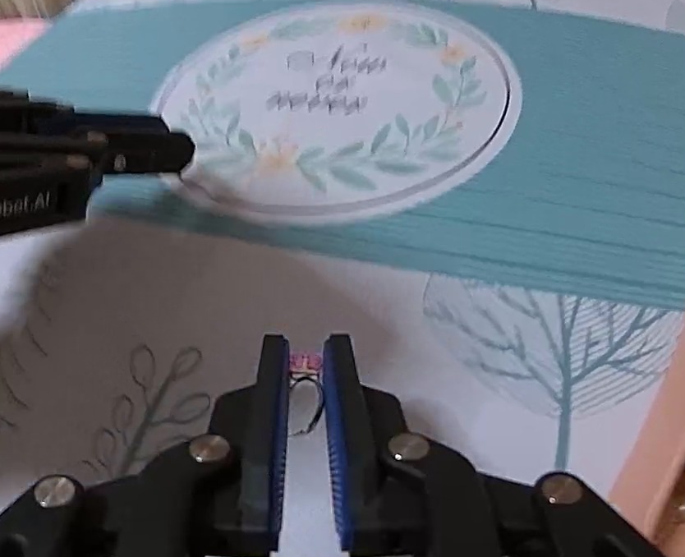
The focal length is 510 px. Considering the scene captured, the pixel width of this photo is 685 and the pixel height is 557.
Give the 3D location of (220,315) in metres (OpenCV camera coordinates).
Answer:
(-0.044, 0.014, 0.177)

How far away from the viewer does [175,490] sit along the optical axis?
70 millimetres

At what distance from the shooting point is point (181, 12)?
0.340 meters

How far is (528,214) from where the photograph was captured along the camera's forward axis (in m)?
0.189

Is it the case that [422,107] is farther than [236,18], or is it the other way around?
[236,18]

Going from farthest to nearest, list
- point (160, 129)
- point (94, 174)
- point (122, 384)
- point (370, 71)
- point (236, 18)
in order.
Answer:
point (236, 18)
point (370, 71)
point (160, 129)
point (122, 384)
point (94, 174)

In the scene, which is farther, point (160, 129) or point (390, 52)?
point (390, 52)

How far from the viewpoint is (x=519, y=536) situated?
70mm

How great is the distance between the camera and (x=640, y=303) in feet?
0.523

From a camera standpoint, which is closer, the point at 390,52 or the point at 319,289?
the point at 319,289

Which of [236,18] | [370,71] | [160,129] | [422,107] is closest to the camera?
[160,129]

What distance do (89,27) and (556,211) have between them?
0.400 meters

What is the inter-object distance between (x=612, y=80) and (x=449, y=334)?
18.6 centimetres

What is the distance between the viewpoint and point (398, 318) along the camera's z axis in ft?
0.555

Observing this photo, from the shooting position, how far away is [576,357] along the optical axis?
0.499ft

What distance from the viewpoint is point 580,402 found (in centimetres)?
14.3

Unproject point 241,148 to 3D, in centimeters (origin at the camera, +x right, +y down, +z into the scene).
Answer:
(-4.8, -6.2, 23.0)

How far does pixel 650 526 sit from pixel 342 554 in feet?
0.268

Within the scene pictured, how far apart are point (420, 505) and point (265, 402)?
0.036 m

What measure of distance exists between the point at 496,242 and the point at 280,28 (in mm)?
215

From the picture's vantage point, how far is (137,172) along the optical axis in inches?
6.96

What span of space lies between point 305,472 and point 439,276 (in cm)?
8.1

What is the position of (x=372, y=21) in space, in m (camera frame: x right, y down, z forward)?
(0.021, -0.163, 0.292)
